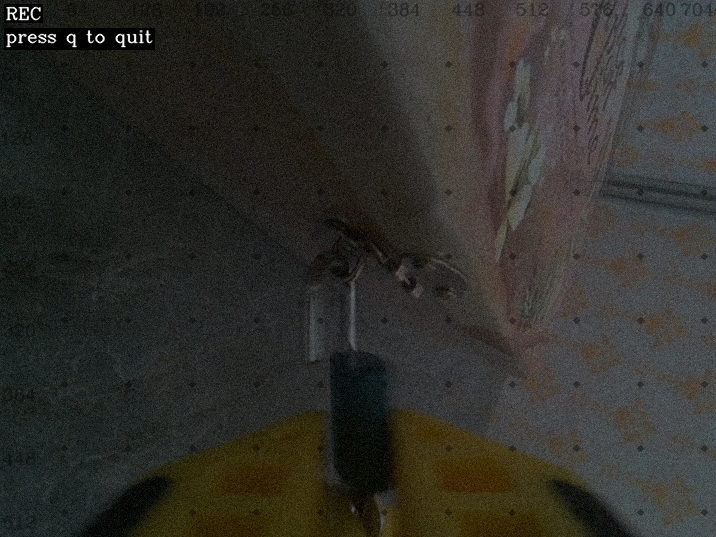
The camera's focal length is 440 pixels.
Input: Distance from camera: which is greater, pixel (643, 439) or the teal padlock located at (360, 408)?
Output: pixel (643, 439)
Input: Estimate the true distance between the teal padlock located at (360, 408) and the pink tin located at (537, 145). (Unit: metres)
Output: 0.065 metres
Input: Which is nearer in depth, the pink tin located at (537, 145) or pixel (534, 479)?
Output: pixel (534, 479)
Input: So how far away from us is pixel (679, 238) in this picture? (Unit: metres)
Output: 0.648 metres
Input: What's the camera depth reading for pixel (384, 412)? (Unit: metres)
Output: 0.085 metres
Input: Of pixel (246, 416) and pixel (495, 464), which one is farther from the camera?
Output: pixel (246, 416)
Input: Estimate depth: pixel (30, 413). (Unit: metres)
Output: 0.106 metres
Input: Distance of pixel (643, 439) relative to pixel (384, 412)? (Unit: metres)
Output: 0.652 metres
